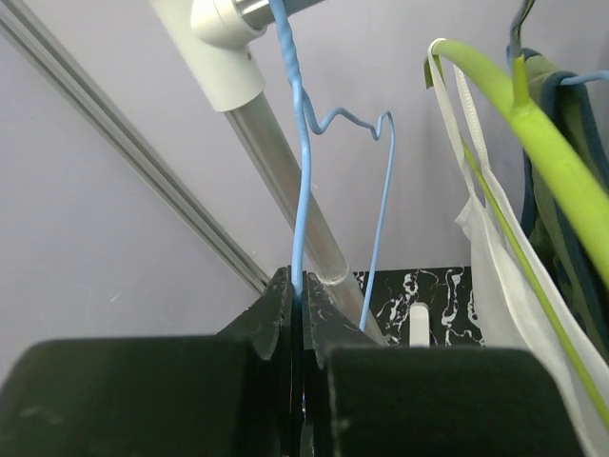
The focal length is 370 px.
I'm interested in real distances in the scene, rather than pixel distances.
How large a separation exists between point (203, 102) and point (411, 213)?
330 millimetres

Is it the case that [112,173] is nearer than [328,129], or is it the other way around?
[328,129]

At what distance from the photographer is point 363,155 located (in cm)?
48.3

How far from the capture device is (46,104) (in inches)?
18.02

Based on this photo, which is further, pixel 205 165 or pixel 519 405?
pixel 205 165

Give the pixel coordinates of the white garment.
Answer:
(495, 276)

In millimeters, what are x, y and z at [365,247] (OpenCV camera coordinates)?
(104, 26, 646)

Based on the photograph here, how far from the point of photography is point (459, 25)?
33.6 cm

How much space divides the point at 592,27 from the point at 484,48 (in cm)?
8.3

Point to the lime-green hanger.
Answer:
[533,133]

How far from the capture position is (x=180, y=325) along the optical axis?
0.614 meters

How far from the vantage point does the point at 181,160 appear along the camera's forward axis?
567mm

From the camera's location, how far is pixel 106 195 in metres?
0.518

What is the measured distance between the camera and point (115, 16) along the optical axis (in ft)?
1.330

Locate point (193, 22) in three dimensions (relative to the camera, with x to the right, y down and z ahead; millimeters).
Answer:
(-39, -73, 128)

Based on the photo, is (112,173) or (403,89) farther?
(112,173)

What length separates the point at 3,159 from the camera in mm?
414

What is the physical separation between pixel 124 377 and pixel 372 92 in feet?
1.383

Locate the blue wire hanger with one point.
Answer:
[303, 190]

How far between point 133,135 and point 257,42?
25.2cm
